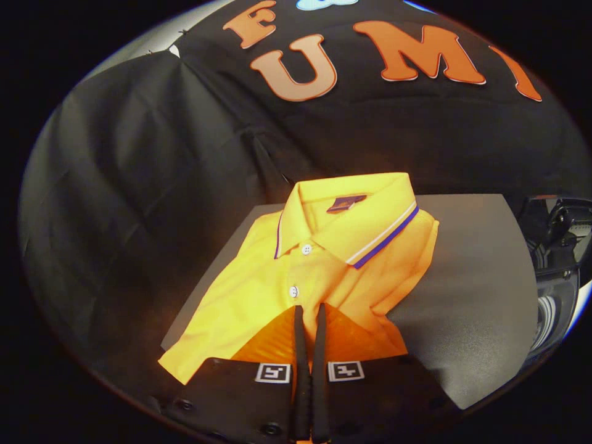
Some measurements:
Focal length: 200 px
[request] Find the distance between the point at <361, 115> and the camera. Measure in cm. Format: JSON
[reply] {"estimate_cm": 57.5}
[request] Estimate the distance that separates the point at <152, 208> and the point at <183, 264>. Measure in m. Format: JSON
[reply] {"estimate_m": 0.285}
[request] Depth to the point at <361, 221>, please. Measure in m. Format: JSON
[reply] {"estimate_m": 0.178}
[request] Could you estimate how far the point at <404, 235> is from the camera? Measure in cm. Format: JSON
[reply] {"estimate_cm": 17.5}
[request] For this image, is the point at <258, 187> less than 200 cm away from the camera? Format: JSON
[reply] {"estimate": true}
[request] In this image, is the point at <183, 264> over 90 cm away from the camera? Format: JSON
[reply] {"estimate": false}
